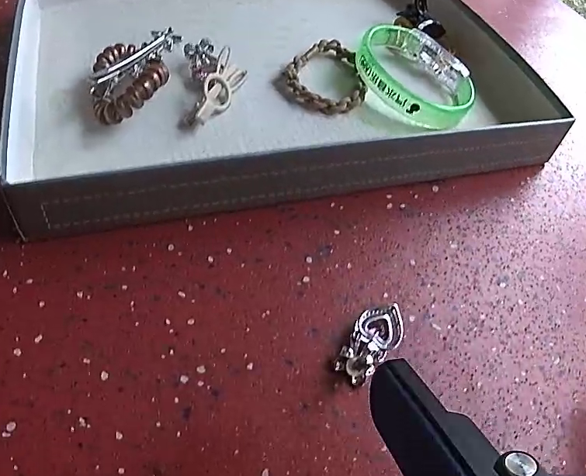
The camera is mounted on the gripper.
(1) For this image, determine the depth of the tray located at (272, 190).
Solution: It's roughly 7.6 inches from the lens.
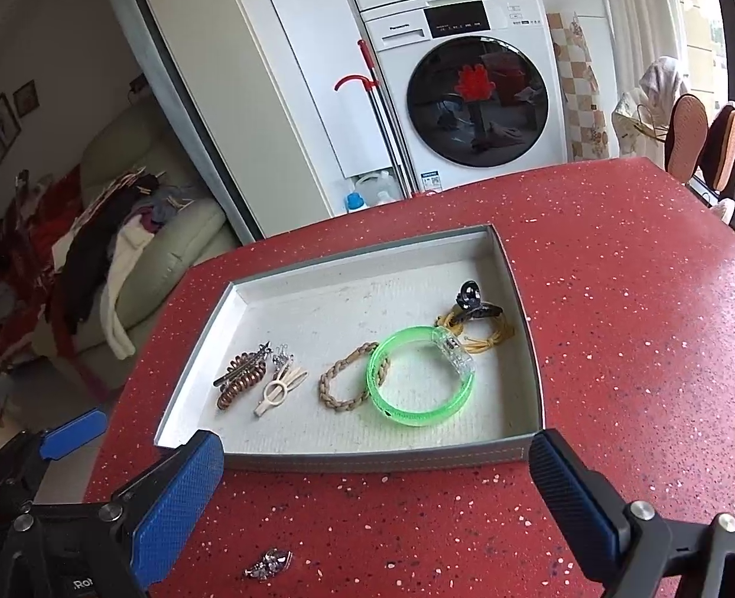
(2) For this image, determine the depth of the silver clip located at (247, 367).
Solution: It's roughly 11.9 inches from the lens.
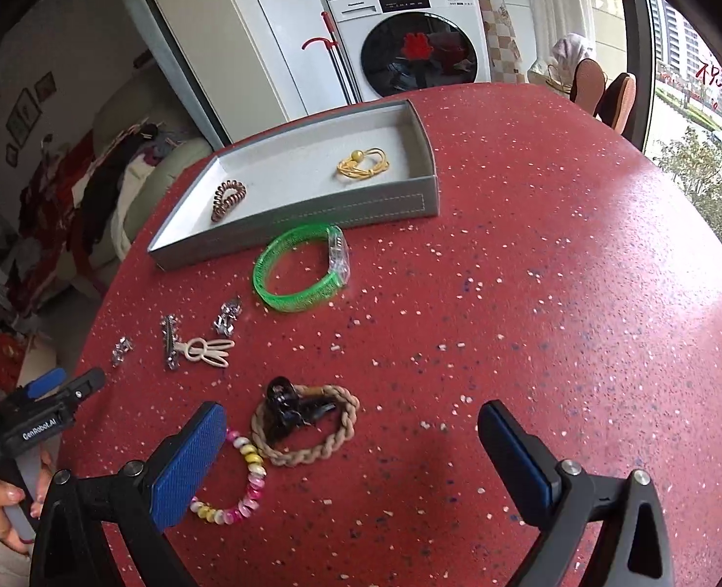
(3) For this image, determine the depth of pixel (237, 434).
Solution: It's roughly 5.8 inches from the lens.
